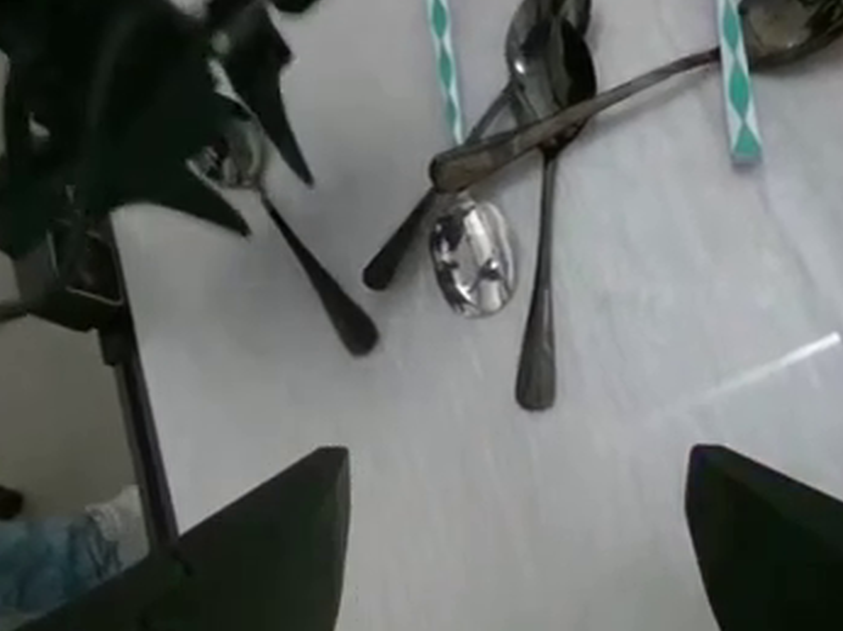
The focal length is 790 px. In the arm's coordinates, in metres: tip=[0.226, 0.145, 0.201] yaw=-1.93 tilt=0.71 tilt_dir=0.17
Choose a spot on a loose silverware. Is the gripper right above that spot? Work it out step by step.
Loose silverware: pixel (527, 105)
Spot straight below the gripper: (691, 509)
Offset right in the picture ≈ -0.057 m
Offset up in the picture ≈ 0.177 m
Picture right, in the arm's axes = (cos(yaw), sin(yaw)) = (cos(-1.93), sin(-1.93)) = (-0.352, -0.936)
Picture up, in the arm's axes = (-sin(yaw), cos(yaw)) = (0.936, -0.352)
Move = offset right * picture right + offset up * picture up = -0.057 * (-0.352, -0.936) + 0.177 * (0.936, -0.352) = (0.186, -0.009) m
Target = tip + move = (0.226, 0.145) + (0.186, -0.009) = (0.412, 0.136) m
Length of the move = sqrt(0.186^2 + (-0.009)^2) = 0.186 m
Lined up (within 0.02 m)? 0.186 >= 0.02, so no
